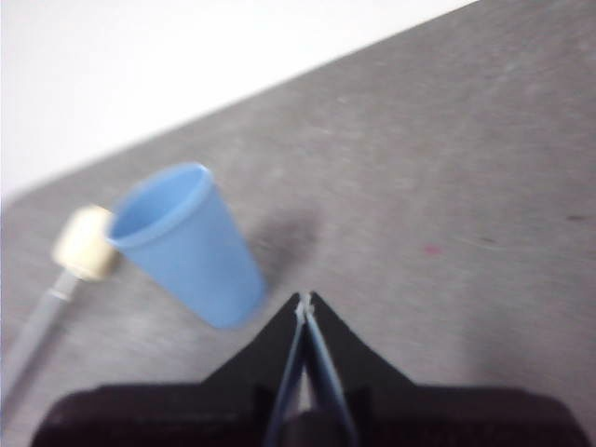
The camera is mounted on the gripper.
Q1. What's the distance from my viewpoint to the spot at column 56, row 230? (in m) Digits only.
A1. 0.664

Q2. Could you check which is nearer to the camera, the spot at column 501, row 23 or the spot at column 544, row 374?
A2. spot at column 544, row 374

Q3. At what distance from the camera does the spot at column 414, row 242 appear? (in m) Digits only.
A3. 0.311

